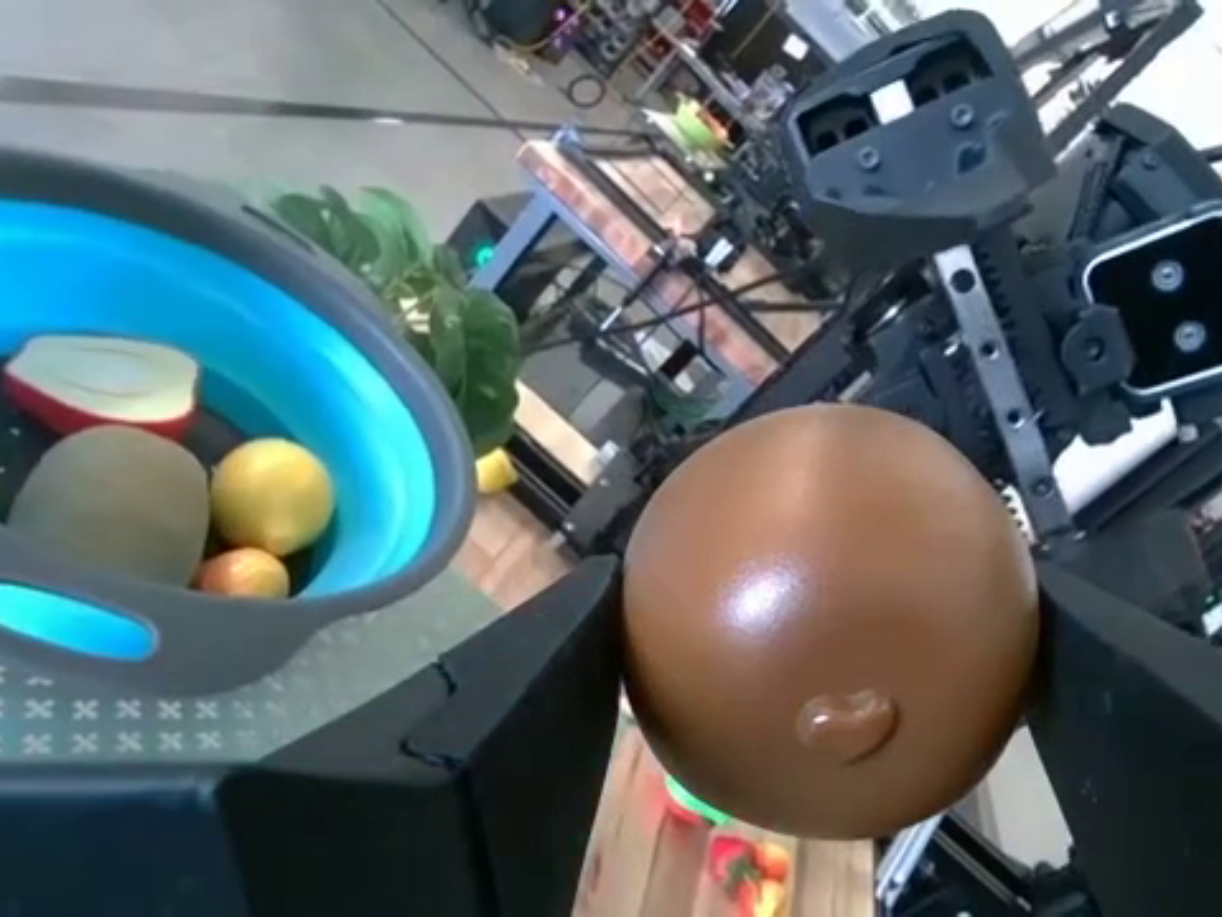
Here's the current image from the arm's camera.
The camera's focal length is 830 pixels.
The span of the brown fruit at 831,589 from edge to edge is 4.5 cm.
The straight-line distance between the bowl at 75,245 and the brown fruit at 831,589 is 33.5 cm.
